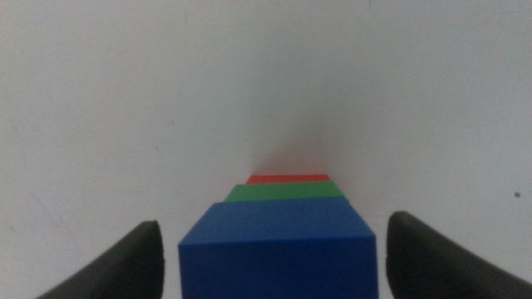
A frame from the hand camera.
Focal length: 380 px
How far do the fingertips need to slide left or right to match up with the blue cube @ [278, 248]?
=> Left: 1 millimetre
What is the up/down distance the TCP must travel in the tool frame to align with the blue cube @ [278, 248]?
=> Down: 2 millimetres
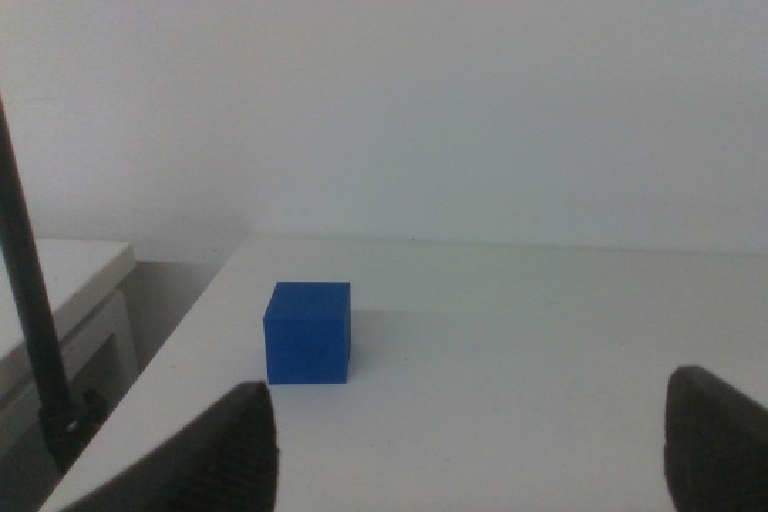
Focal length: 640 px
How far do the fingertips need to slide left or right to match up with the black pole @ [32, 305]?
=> Left: 292 millimetres
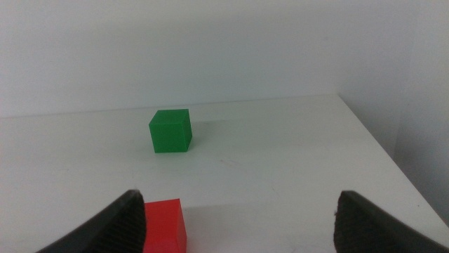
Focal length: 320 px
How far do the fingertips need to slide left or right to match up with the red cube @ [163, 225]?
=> Left: 57 millimetres
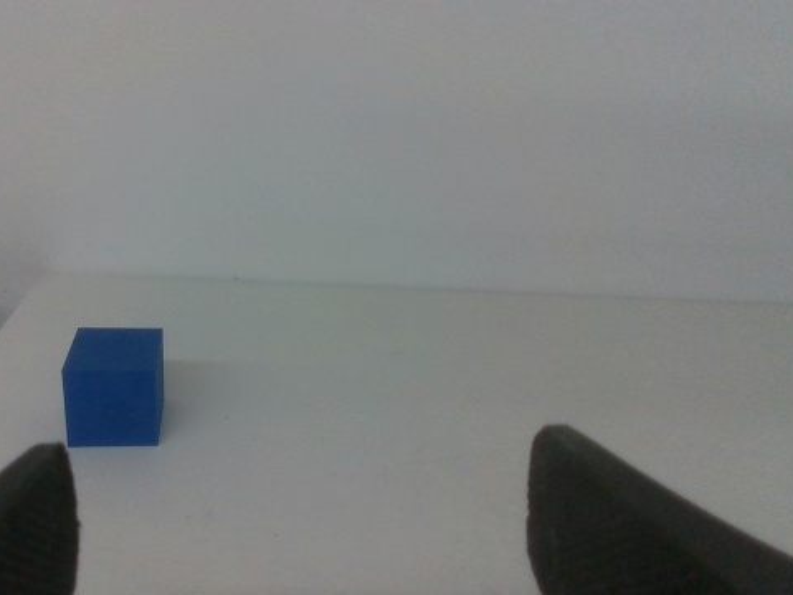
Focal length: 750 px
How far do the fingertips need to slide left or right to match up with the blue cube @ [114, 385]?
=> Left: 99 millimetres
